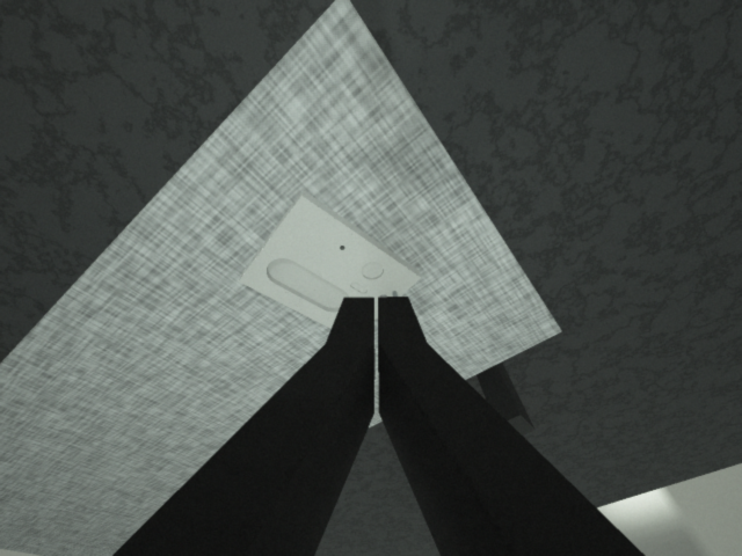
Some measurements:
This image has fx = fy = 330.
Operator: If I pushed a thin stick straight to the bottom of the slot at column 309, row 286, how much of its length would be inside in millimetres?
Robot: 10
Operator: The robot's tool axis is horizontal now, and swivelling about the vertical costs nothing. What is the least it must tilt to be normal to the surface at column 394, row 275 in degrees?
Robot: 90
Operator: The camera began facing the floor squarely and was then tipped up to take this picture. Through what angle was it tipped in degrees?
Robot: 37
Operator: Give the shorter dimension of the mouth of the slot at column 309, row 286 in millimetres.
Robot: 51
